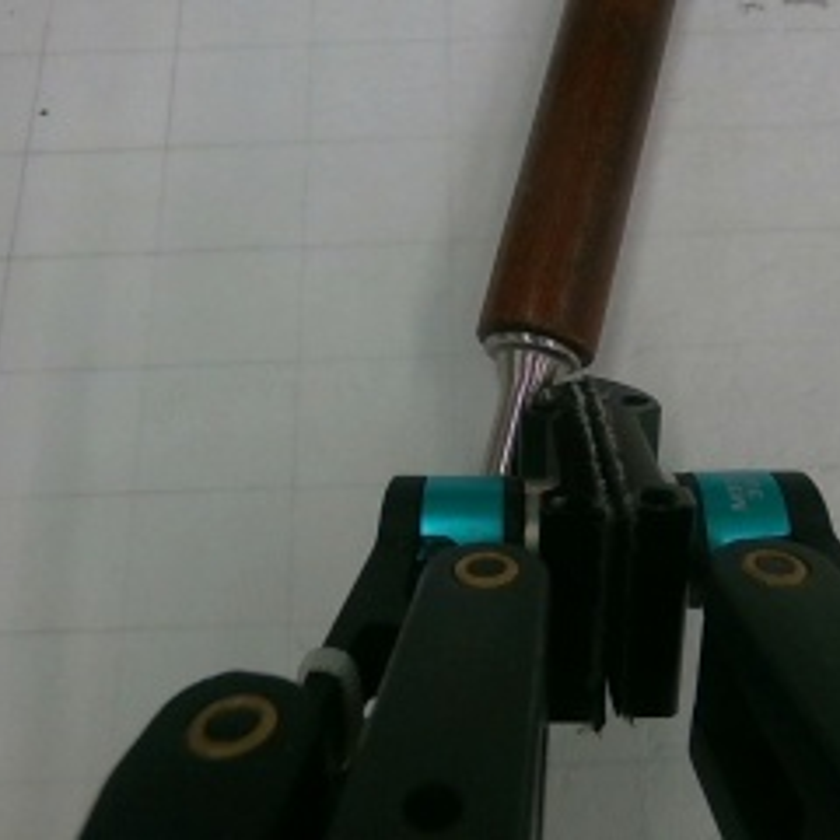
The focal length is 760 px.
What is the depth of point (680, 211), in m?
0.124
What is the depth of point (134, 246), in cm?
12.3
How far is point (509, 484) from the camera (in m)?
0.083
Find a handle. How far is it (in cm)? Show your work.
Position in the image: (572, 190)
Edges: (525, 157), (631, 183)
Size in the image = sqrt((631 - 525)^2 + (183 - 157)^2) = 109 px
Physical size: about 1.6 cm
Distance from the camera = focal length * physical size / size in the image = 760 * 1.6 / 109 = 11.2 cm
